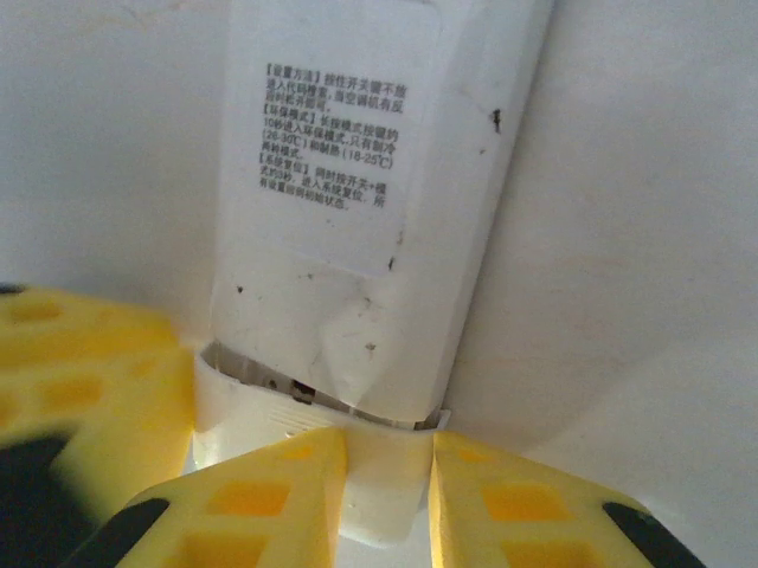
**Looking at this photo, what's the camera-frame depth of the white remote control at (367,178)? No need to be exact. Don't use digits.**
seven centimetres

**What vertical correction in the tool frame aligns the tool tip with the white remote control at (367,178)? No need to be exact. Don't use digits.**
five centimetres up

